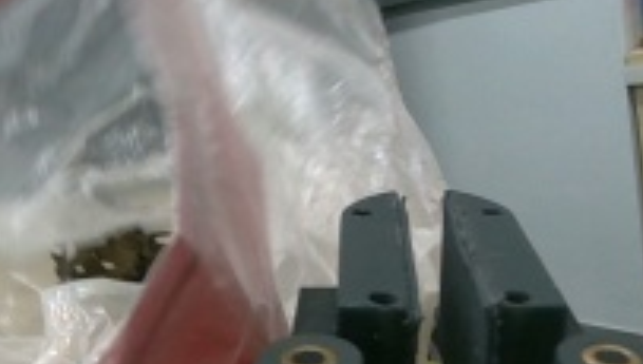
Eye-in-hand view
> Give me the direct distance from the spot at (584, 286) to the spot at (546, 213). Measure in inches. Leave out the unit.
8.1
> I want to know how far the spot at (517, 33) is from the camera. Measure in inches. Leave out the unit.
62.0
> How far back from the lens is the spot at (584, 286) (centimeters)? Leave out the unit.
167.4
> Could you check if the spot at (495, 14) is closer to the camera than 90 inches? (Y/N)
Y
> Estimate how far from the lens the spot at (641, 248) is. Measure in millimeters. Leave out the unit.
1533
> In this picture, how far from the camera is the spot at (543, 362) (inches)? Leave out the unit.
3.0
